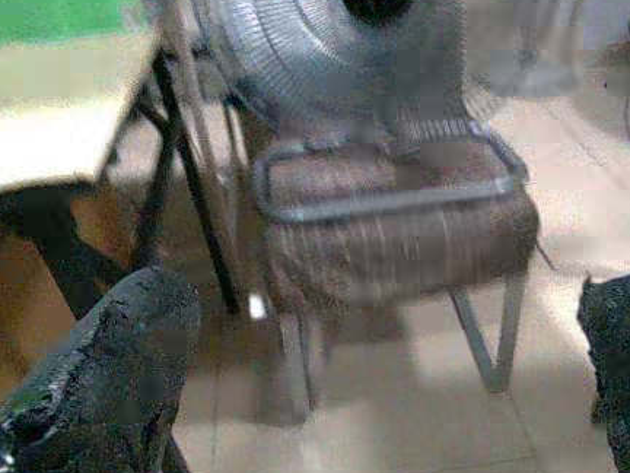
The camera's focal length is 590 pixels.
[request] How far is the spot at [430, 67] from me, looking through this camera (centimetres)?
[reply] 77.1 cm
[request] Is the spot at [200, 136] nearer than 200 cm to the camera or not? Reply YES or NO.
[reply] YES
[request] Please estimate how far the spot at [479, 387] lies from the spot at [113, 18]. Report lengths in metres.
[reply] 0.779 m
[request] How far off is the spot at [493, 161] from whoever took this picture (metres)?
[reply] 0.838 m
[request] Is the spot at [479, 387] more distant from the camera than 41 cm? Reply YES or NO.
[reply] YES
